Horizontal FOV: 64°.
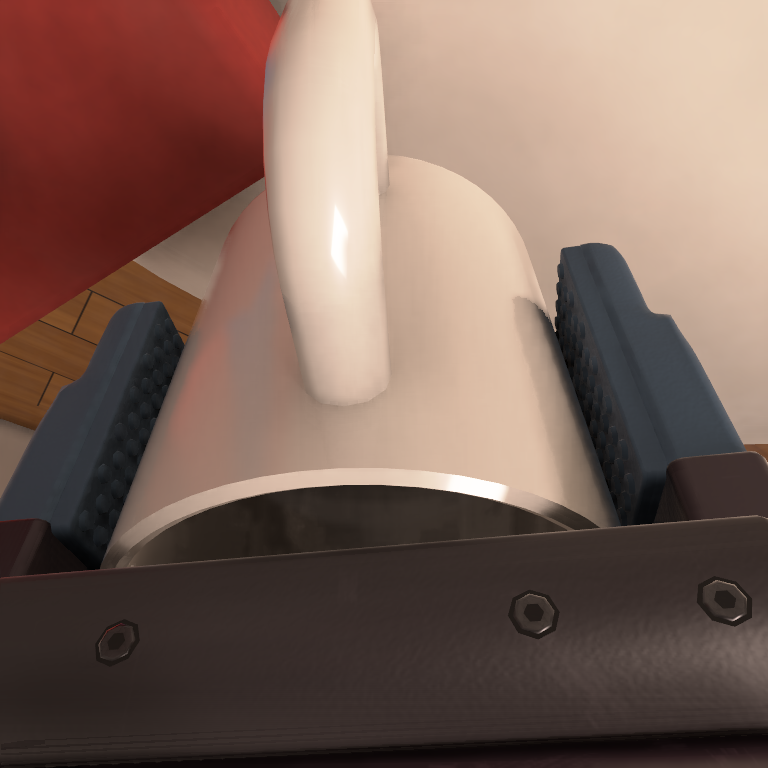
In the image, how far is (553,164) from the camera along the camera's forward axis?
25.6 centimetres

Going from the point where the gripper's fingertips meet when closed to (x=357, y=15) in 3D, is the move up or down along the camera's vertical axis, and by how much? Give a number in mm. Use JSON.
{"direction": "up", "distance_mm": 30}

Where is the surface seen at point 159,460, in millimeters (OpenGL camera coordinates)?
(-29, -10, -79)

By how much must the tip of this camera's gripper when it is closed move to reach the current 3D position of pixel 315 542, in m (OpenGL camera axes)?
(-0.013, -0.044, -0.008)

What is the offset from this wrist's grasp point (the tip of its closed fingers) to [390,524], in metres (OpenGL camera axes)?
(0.004, -0.041, -0.014)

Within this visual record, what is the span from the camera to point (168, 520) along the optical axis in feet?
0.23

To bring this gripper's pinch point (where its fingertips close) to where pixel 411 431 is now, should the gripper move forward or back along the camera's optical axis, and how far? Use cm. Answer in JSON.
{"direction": "back", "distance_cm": 6.2}

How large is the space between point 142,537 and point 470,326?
0.05 metres

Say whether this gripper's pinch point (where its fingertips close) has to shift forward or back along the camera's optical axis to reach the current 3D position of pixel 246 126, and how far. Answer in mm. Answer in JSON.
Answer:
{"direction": "forward", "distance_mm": 53}

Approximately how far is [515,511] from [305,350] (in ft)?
0.26

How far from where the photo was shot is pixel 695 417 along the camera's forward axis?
81 millimetres

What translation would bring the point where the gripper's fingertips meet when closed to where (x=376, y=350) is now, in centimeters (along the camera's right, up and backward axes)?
(0.2, -0.4, 6.3)

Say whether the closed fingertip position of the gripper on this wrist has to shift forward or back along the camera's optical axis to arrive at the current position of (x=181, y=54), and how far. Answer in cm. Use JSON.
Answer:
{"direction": "forward", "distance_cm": 3.9}

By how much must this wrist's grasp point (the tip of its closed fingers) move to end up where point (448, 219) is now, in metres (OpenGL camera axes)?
(0.014, 0.021, 0.024)

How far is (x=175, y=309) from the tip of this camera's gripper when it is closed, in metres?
1.22

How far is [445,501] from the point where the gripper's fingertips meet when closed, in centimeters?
4.2

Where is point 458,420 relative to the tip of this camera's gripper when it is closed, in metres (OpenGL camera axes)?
(0.012, -0.012, 0.059)

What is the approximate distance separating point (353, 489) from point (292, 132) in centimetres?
10.8

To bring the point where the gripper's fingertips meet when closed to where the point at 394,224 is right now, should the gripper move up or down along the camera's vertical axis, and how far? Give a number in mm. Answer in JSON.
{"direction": "up", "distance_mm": 18}

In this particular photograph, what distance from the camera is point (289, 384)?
0.08m
